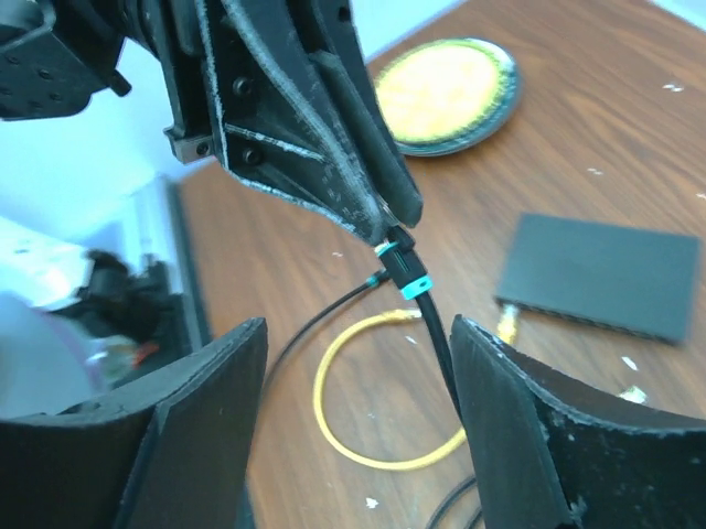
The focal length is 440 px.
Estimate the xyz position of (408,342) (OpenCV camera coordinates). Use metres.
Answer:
(0.050, 0.076, 0.465)

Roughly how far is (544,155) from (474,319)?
0.215 metres

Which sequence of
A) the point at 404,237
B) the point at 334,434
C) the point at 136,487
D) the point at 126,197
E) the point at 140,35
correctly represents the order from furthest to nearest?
the point at 126,197 > the point at 334,434 > the point at 140,35 > the point at 404,237 > the point at 136,487

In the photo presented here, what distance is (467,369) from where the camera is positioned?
12.6 cm

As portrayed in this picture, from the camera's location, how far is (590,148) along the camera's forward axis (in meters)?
0.487

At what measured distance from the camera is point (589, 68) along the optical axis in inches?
20.99

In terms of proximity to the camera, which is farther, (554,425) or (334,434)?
(334,434)

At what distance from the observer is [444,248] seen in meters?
0.499

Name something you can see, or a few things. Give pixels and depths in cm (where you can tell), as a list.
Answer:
- yellow plate [446, 83]: 57.6 cm
- yellow cable [382, 464]

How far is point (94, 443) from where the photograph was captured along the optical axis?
0.053 metres

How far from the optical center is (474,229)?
1.624 feet

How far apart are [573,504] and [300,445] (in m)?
0.433

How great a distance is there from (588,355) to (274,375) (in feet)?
1.095

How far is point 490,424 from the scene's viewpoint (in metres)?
0.103

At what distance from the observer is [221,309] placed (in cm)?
58.2

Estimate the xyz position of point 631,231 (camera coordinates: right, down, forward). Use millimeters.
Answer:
(254, -37, 405)

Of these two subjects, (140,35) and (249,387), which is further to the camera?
(140,35)

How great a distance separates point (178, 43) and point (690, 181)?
481 millimetres
